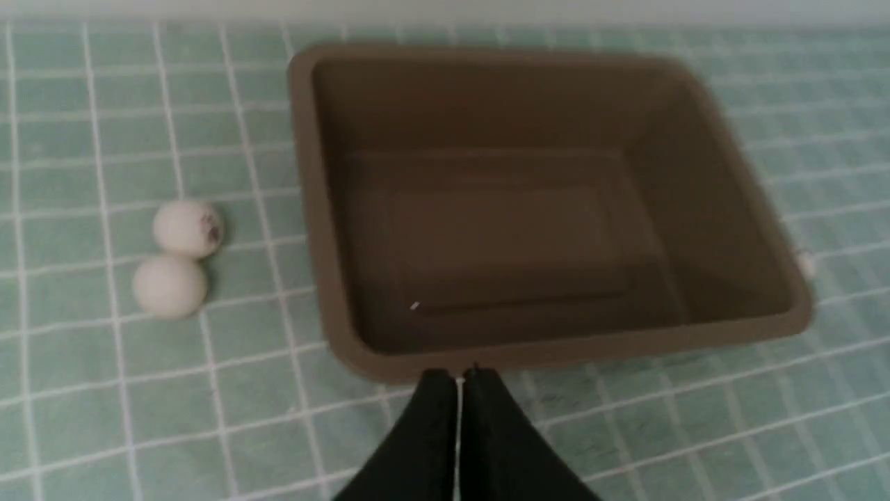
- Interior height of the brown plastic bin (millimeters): 93mm
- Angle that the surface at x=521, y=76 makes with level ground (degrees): 85 deg
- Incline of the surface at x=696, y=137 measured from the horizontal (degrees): 86 deg
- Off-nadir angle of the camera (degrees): 32 deg
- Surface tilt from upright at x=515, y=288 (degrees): 89 deg
